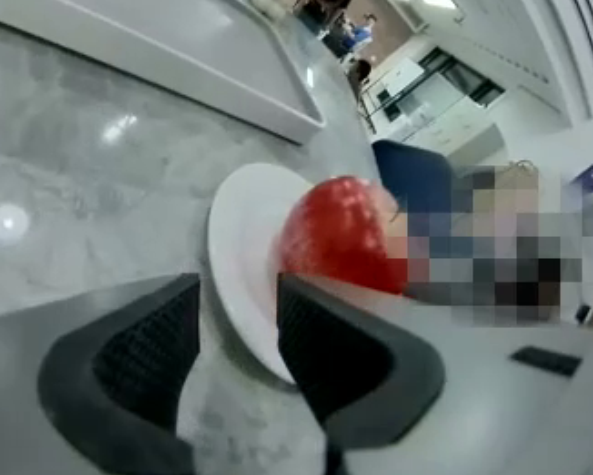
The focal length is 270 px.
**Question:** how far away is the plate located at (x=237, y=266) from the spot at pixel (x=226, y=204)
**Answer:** 36 mm.

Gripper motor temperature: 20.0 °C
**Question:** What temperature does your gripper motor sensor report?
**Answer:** My gripper motor temperature reads 20.0 °C.

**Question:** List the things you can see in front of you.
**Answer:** White plate, red rounded object, pale tray, dark gripper fingers, marbled tabletop, dark blue chair back

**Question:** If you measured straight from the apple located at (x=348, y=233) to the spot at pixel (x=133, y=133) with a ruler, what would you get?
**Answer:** 130 mm.

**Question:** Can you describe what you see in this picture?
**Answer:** A gripper with two dark fingers is over a grey marbled surface near a white plate and a rounded red object, with a pale tray and a room behind.

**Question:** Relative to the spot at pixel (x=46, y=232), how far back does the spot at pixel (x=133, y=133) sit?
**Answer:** 47 mm.

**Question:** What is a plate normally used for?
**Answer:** Holding or serving food

